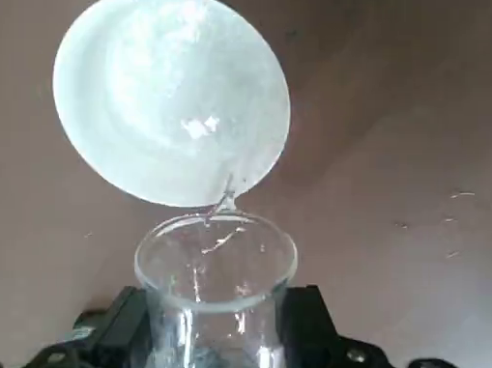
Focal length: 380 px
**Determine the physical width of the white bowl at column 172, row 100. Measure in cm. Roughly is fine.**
approximately 12 centimeters

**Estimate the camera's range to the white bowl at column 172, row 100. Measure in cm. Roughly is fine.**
approximately 22 centimeters

